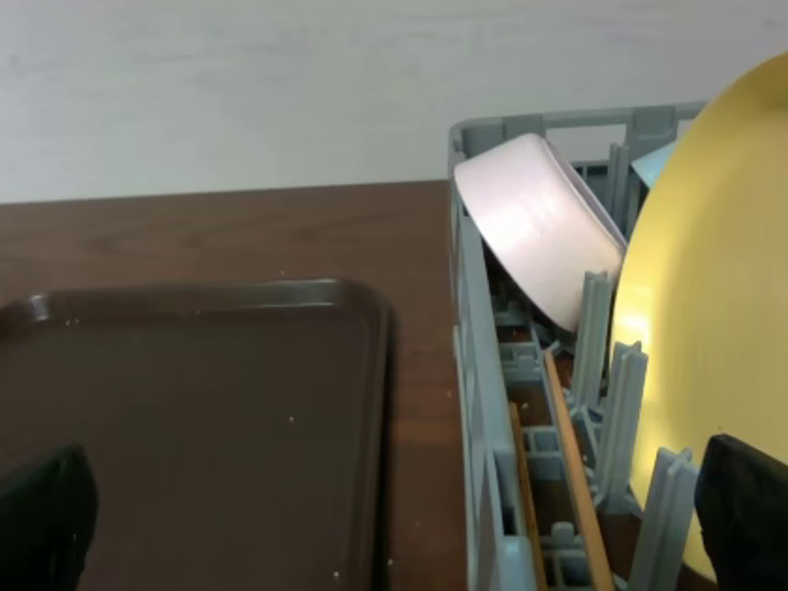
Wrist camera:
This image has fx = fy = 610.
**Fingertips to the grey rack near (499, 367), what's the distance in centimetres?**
approximately 13.0 cm

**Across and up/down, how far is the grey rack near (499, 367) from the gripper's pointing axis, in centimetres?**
right by 4.1 cm / down by 5.1 cm

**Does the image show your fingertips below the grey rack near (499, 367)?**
yes

